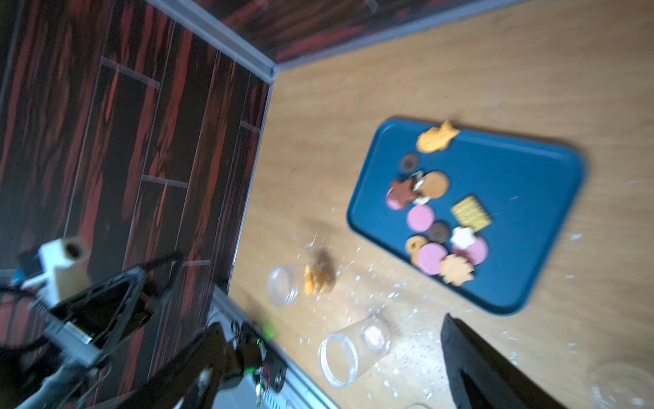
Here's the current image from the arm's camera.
Input: how much further forward from fingertips to the blue tray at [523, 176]
I need it in millimeters.
Output: 233
Input: quick check: the blue tray left or right of the tool tip
Output: right
